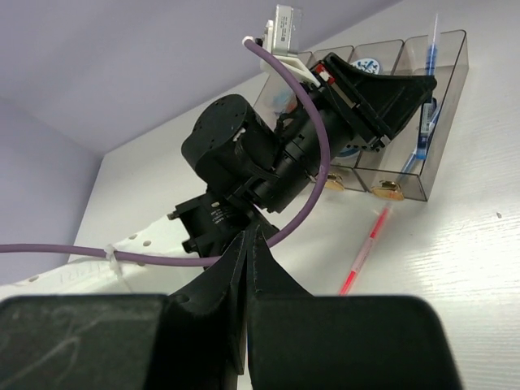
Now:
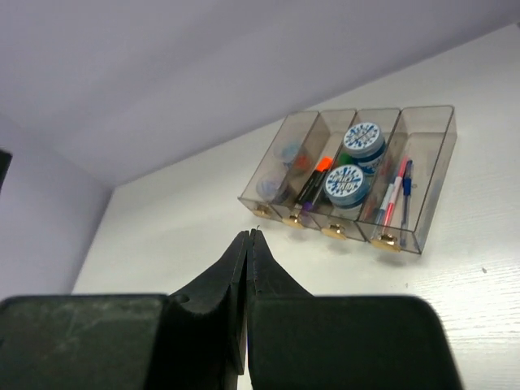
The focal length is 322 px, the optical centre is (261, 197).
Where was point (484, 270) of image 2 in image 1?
[499, 215]
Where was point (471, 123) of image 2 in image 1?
[486, 52]
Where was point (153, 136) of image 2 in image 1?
[137, 94]
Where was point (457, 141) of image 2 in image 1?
[468, 73]
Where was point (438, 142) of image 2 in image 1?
[446, 76]
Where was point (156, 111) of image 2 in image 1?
[136, 66]
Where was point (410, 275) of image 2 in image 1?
[415, 224]
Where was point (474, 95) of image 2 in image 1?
[489, 18]
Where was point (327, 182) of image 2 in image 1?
hidden
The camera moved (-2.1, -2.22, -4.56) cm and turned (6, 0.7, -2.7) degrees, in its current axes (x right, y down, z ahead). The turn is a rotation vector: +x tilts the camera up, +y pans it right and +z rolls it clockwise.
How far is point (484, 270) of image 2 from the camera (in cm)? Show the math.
Same point in image 1: (499, 215)
Lens distortion: small
Without the rotation = (499, 215) rotated by (-6, -0.7, 2.7) degrees = (494, 260)
Parallax in x = 494 - 484 = 10 px
Pixels from centre = 494 - 261 = 233 px
Depth = (focal length * move right - pixels from centre * move ahead) / parallax = (322 * (-2.1) - 233 * (-4.56)) / 10 = (-676.2 - (-1062.48)) / 10 = 386.28 / 10 = 38.6 cm
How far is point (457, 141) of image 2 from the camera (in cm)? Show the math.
Same point in image 1: (468, 73)
Lens distortion: small
Without the rotation = (468, 73) rotated by (-6, -0.7, 2.7) degrees = (461, 120)
Parallax in y = 120 - 141 = -21 px
Pixels from centre = 120 - 197 = -77 px
Depth = (focal length * move down - pixels from centre * move ahead) / parallax = (322 * (-2.22) - (-77) * (-4.56)) / (-21) = (-714.84 - 351.12) / (-21) = -1065.96 / (-21) = 50.8 cm
